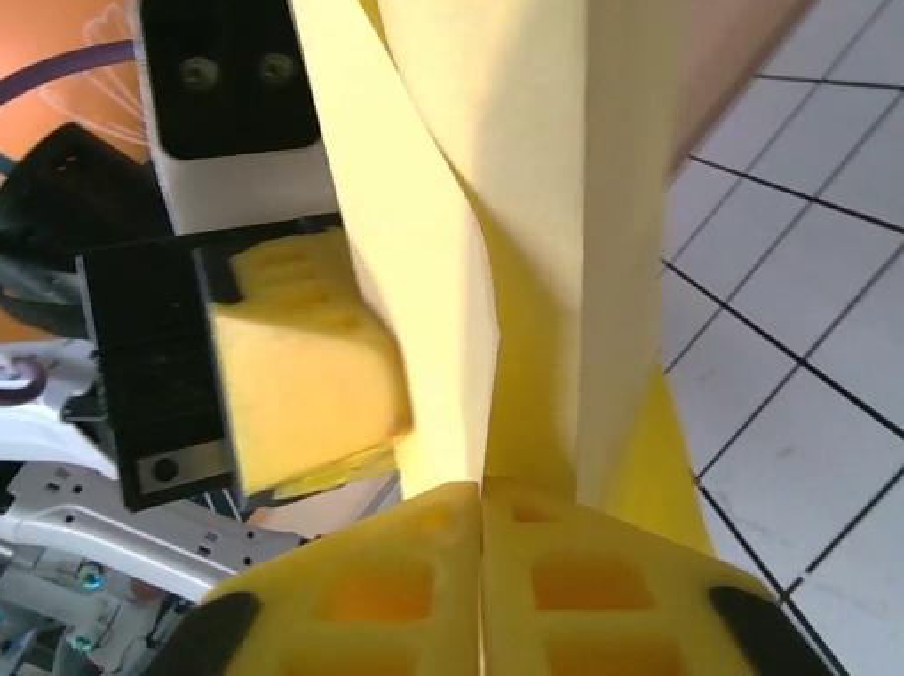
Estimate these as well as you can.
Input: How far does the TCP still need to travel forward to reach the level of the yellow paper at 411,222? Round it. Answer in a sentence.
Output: Looking down the gripper's axis, the fingertips are behind the yellow paper at 411,222 by 3 cm.
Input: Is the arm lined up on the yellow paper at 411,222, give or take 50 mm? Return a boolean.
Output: true
